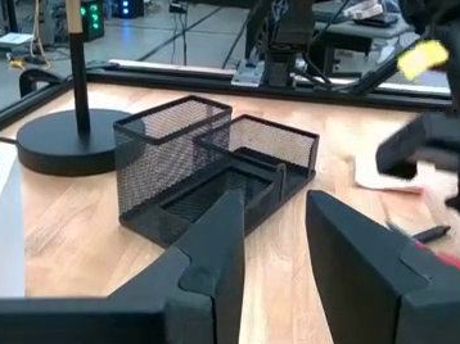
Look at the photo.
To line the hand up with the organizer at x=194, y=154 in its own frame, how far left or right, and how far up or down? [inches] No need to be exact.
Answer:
Left by 2 in, down by 4 in.
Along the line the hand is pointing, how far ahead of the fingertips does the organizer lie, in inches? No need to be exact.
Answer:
Approximately 11 in.
